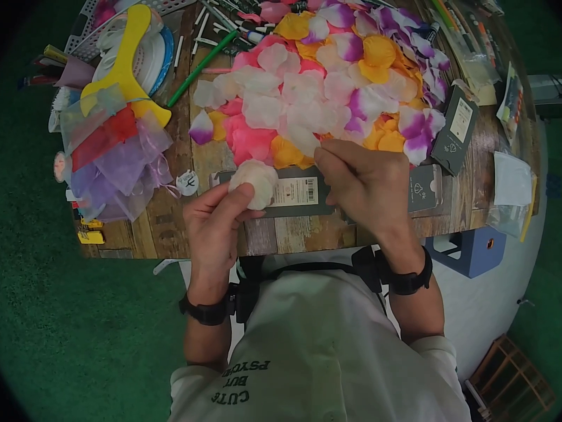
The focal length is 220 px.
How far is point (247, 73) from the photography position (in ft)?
0.74

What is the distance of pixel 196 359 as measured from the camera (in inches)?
9.95

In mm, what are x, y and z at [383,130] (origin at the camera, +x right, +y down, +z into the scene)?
(132, -106, 247)

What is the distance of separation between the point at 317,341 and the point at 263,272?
0.22 metres

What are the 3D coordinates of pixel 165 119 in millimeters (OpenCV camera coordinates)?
(-174, -136, 268)

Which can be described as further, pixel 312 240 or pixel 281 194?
pixel 312 240

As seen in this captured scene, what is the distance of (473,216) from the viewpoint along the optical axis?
11.06 inches

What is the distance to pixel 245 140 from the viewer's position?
249 millimetres

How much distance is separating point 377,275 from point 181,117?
1.151ft

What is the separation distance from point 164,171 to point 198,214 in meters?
0.12

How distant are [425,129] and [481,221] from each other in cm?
22.8

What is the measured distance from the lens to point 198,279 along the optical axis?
223 millimetres

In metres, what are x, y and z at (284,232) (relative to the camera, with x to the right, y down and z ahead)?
(0.005, 0.030, 0.305)

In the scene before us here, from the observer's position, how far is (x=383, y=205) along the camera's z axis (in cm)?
16.6

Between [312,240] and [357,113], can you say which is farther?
[312,240]

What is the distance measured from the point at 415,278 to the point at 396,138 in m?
0.18

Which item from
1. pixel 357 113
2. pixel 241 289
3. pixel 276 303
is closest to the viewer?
pixel 357 113

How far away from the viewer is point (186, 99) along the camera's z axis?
0.893 feet

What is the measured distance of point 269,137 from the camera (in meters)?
0.25

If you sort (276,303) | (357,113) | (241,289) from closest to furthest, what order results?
(357,113)
(241,289)
(276,303)

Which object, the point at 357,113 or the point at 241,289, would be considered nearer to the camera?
the point at 357,113

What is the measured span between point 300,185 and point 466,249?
2.677 feet

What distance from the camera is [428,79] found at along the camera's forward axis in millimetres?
197
